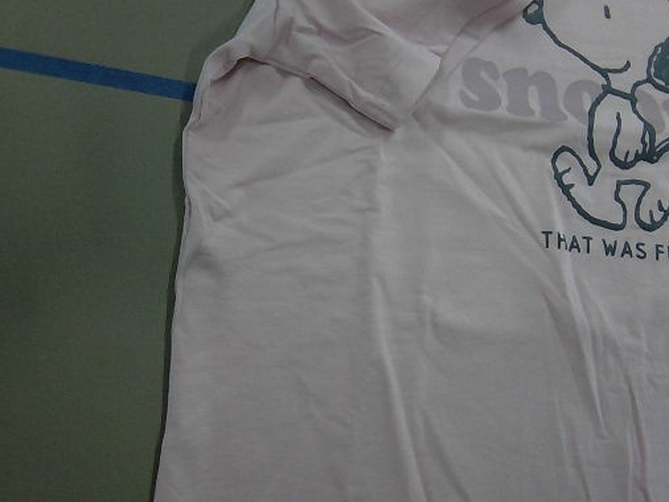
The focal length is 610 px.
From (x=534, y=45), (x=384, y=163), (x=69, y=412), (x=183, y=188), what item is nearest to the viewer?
(x=69, y=412)

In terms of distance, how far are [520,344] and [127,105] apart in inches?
9.35

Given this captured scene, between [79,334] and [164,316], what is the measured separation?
0.123 ft

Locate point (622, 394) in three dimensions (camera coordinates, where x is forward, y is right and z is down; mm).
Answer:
(340, 161, 81)

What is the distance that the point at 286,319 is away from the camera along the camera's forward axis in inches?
12.00

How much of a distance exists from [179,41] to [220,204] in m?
0.09

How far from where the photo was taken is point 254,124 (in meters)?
0.32

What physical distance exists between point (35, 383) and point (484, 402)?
216 millimetres

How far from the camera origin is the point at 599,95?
36.7cm

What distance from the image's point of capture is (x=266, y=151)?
0.31m

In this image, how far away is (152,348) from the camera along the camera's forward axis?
0.29 m

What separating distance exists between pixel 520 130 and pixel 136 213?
21.4 centimetres

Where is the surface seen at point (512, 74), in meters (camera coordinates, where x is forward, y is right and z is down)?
(0.356, 0.104, -0.104)

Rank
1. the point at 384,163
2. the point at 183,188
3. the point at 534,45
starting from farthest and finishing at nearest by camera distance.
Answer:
the point at 534,45 > the point at 384,163 > the point at 183,188

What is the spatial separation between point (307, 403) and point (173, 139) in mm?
146

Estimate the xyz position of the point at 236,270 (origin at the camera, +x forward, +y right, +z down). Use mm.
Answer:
(302, -48, 9)

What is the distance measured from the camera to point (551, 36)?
1.203 feet

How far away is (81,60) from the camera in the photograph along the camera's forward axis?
0.997ft

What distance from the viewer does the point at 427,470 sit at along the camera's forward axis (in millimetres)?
309

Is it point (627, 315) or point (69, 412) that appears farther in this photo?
point (627, 315)

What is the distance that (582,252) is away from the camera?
1.140 feet

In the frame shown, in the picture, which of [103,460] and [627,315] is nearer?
[103,460]

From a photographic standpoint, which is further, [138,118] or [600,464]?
[600,464]
